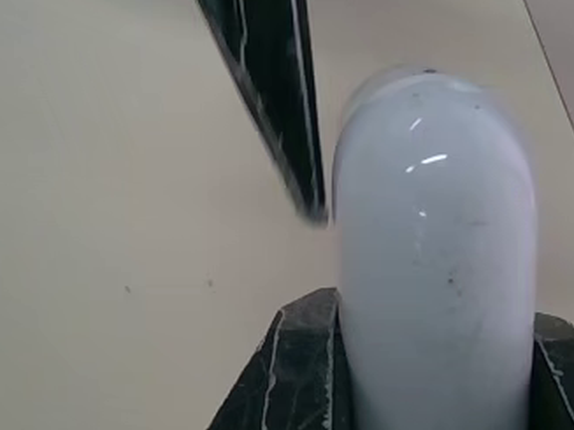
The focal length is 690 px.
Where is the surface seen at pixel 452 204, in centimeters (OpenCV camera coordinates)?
(1.6, -0.1, 6.6)

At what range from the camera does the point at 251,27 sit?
0.08 m

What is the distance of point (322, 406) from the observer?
0.06 meters

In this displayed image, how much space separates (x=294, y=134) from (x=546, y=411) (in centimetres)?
4.1

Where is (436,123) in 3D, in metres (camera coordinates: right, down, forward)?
(0.015, -0.009, 0.069)

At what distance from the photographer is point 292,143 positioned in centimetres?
8.1

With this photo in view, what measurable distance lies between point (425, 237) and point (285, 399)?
21 mm

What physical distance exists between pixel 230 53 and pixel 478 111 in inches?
1.19

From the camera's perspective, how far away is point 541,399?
0.225 feet

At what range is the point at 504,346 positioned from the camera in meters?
0.07

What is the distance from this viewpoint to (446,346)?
6.5 cm

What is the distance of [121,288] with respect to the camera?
17.4 centimetres

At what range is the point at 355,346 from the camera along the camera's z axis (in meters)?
0.07

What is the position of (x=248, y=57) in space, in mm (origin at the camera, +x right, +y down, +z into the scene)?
(-4, -18, 82)

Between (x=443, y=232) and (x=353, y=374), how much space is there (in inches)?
0.72

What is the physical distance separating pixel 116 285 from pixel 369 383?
0.12m

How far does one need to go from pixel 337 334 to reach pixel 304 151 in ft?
0.07

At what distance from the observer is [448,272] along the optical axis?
2.56 inches
